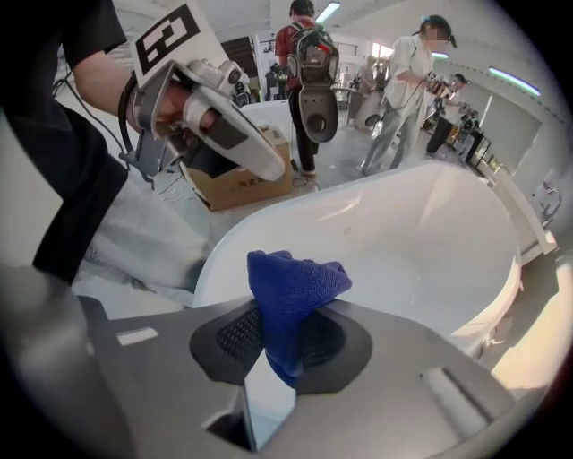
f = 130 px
depth to the point at column 269, row 329 (millimeters): 79
which nearer the point at column 338, row 306 vs the point at column 405, row 180: point at column 338, row 306
the blue cloth located at column 295, row 284 distance from lens (millimeters): 78
the point at column 260, row 294 depth estimate (millimeters): 83
camera range to the point at column 225, row 153 (millimeters): 96
